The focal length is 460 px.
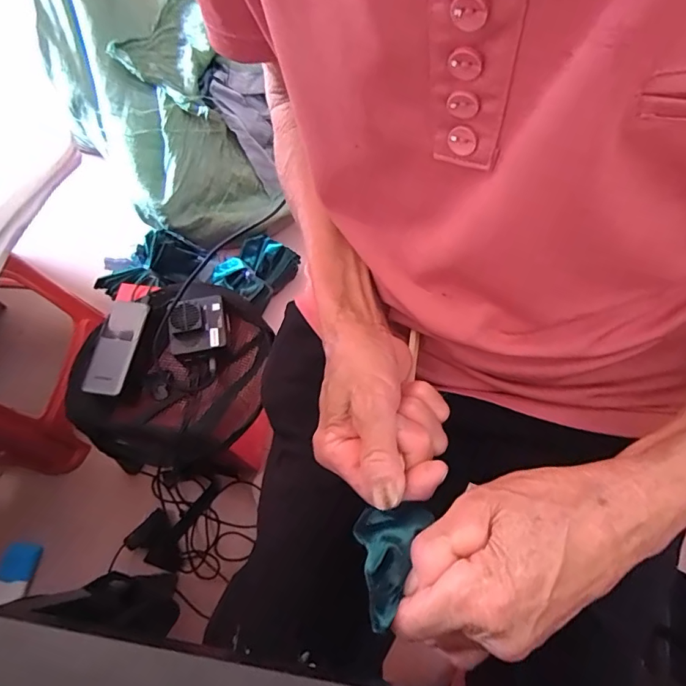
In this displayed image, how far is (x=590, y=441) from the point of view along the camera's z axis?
12.60 inches

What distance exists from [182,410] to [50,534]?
51.2 centimetres

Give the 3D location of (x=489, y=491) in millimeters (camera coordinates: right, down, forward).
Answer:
(68, 69, 214)

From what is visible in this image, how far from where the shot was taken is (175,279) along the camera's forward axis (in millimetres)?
1033

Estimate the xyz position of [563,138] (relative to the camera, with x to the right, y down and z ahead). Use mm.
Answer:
(81, -75, 170)

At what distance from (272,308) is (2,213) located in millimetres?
553

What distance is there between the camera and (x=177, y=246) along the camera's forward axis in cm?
102.7

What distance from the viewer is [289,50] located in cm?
21.2

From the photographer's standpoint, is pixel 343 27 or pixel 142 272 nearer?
pixel 343 27

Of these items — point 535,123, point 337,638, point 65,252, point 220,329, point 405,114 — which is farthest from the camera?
point 65,252

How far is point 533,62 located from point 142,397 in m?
0.600

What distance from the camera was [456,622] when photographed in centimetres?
19.2

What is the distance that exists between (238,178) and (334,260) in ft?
2.664

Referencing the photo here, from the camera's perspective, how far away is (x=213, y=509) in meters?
0.892

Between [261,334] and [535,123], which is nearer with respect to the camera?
[535,123]

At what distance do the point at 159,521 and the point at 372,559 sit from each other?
2.533ft

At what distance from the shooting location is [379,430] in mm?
251

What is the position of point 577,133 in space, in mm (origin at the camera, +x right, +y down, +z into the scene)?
(84, -75, 166)

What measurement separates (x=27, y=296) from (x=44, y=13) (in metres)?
0.571

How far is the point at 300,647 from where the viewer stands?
325 millimetres

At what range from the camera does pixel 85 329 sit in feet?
3.013

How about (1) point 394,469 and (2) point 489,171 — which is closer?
(2) point 489,171

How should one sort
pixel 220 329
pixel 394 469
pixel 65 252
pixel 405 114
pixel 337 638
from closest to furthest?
pixel 405 114
pixel 394 469
pixel 337 638
pixel 220 329
pixel 65 252
